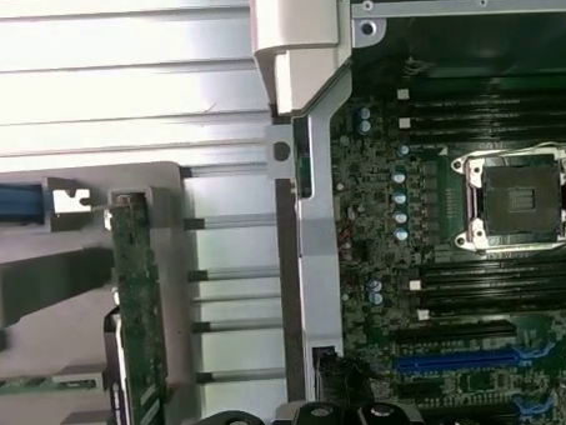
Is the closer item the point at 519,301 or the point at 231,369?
the point at 519,301

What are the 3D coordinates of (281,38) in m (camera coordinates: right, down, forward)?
(0.000, -0.074, 0.212)

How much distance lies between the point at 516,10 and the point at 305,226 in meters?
0.132

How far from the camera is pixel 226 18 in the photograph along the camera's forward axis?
0.380m

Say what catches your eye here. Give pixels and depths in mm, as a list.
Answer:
- gpu (139, 325): 321 mm

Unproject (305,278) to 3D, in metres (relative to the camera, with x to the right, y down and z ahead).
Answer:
(0.010, 0.028, 0.210)

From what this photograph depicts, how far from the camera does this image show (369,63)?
0.302m

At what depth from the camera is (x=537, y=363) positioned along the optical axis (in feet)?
1.158

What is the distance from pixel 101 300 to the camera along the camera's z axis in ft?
1.247

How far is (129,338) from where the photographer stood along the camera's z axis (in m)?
0.308

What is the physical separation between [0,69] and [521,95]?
0.392 m

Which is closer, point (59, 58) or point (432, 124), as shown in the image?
point (432, 124)

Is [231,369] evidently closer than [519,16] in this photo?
No

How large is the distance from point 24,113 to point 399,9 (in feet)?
1.003

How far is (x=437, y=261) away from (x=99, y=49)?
0.302 m

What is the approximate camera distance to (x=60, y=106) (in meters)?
0.388

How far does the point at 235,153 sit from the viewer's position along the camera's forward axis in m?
0.382

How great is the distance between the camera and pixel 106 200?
380 millimetres
